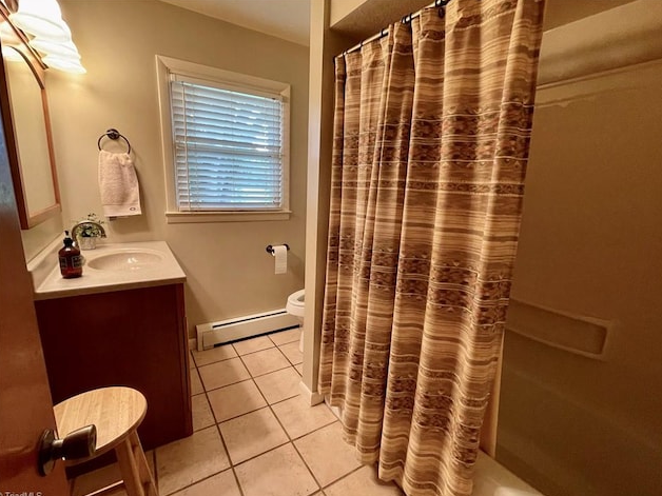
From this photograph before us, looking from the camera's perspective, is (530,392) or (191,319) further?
(191,319)

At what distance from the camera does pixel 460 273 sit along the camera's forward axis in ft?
3.34

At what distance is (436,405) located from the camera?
1101mm

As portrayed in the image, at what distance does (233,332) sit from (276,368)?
56 centimetres

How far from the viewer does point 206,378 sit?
6.91 feet

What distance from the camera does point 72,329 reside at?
51.0 inches

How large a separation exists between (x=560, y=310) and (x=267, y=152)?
2.28 m

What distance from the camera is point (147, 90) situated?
206 cm

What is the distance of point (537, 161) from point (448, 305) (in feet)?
3.68

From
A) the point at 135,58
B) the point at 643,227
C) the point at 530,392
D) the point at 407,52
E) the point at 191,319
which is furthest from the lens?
the point at 191,319

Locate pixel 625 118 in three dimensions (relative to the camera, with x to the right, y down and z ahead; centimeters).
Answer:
(134, -59, 137)

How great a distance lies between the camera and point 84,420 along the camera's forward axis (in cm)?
96

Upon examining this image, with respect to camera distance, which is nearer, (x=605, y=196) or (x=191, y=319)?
(x=605, y=196)

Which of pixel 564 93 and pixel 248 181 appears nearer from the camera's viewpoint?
pixel 564 93

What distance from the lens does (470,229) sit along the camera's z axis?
3.24ft

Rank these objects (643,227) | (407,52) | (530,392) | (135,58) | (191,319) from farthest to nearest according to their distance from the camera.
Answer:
(191,319) > (135,58) > (530,392) > (643,227) > (407,52)

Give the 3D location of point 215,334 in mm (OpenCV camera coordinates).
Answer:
(-950, 713, 2483)

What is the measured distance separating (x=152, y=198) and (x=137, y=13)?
46.5 inches

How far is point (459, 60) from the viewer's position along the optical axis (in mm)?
951

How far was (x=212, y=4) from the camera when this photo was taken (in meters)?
2.02

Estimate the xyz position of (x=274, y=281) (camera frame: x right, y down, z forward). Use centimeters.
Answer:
(-52, 31, 279)

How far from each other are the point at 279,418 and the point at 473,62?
1.93m

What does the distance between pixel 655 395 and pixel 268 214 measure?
8.43 ft
